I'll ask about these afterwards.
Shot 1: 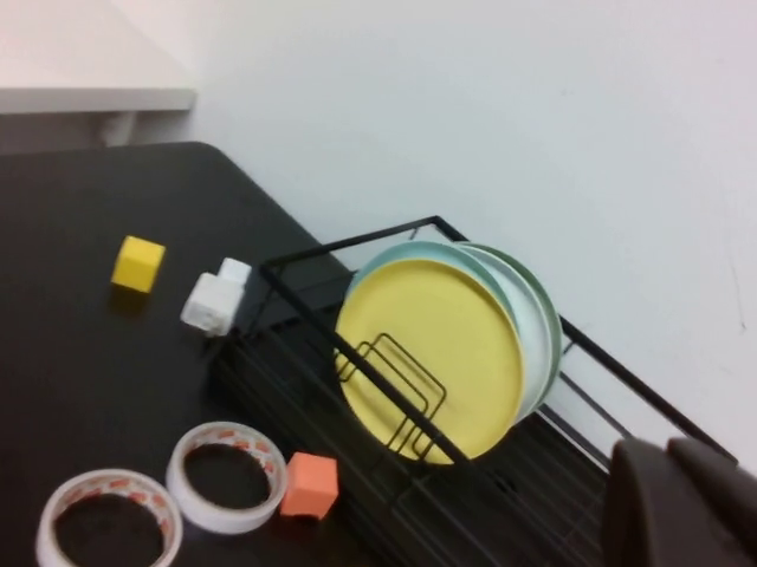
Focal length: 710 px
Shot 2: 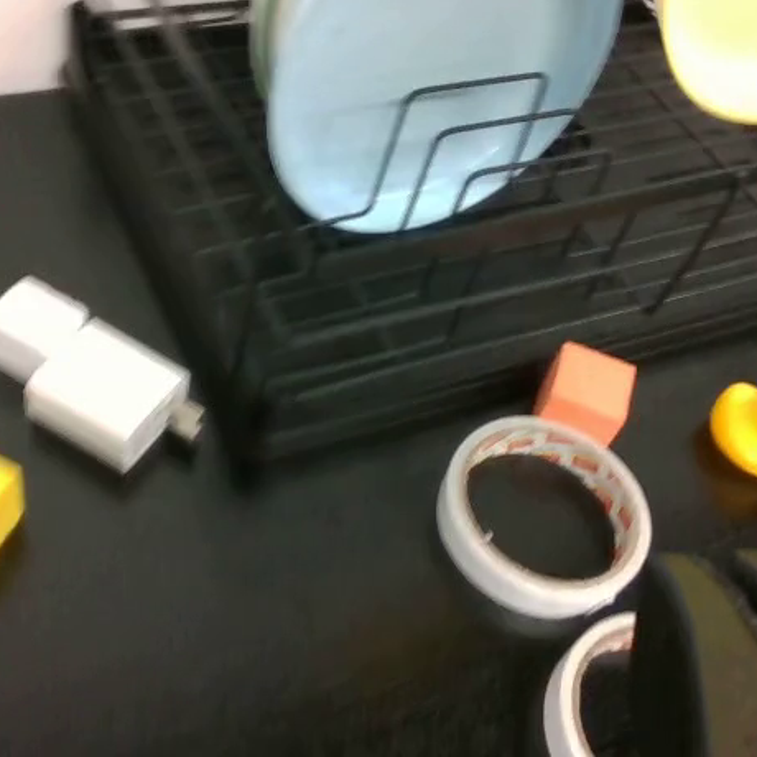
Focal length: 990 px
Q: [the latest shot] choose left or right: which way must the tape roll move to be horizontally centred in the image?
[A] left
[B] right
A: [A]
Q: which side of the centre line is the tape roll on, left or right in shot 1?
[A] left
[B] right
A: [A]
